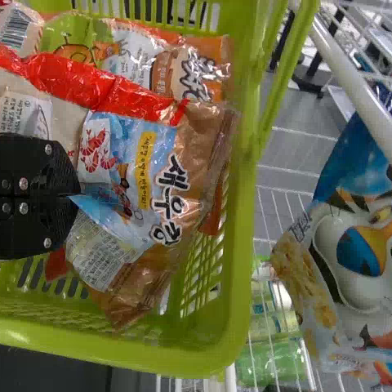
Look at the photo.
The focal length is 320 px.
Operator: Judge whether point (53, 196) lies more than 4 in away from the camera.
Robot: yes
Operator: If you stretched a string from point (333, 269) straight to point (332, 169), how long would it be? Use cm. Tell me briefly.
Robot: Point (333, 269) and point (332, 169) sit about 12.1 cm from each other.
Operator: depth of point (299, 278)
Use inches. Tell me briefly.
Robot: Point (299, 278) is at a depth of 15.3 in.
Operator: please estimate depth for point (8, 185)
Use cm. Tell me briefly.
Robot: Point (8, 185) lies at roughly 11.7 cm from the camera.
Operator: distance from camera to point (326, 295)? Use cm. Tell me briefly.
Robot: Point (326, 295) sits 34.4 cm from the camera.
